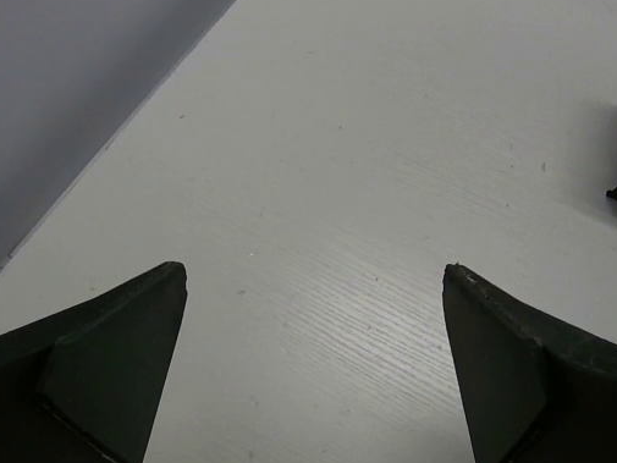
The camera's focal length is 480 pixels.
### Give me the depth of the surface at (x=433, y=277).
13.8in.

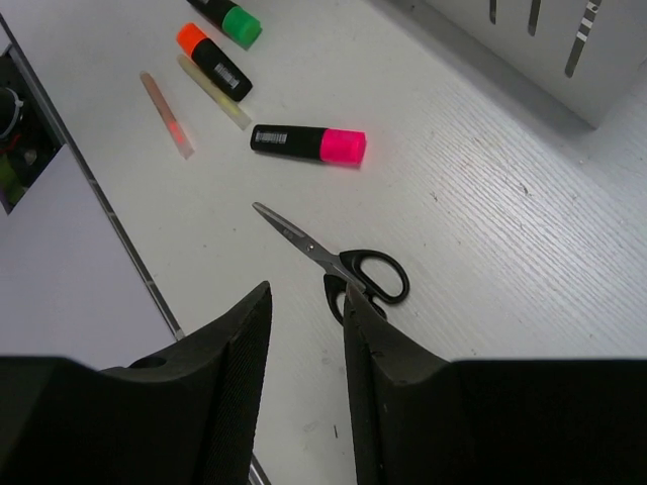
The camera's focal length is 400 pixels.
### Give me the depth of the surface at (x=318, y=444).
12.1in.

